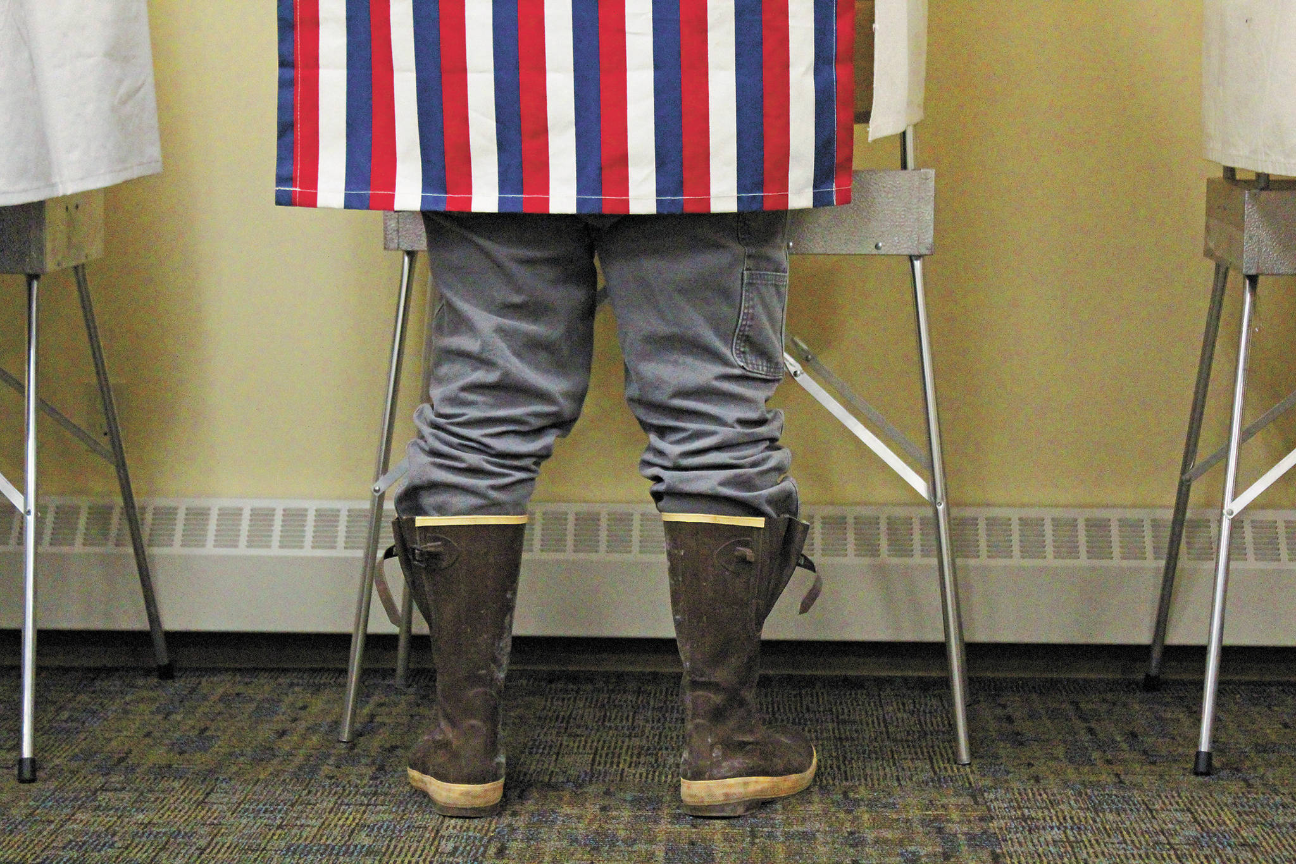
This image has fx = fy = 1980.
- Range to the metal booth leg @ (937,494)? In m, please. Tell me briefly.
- About 2.81m.
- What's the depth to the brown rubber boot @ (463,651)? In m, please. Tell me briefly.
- Roughly 2.57m from the viewpoint.
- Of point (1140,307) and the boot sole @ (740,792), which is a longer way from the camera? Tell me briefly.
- Point (1140,307), it's more distant.
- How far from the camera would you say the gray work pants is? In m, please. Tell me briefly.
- That's 2.55m.
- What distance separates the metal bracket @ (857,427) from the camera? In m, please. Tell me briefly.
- It's about 2.81m away.
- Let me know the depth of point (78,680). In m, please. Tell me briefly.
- It's 3.17m away.
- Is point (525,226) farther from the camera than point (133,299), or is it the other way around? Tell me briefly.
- Point (133,299), I'd say.
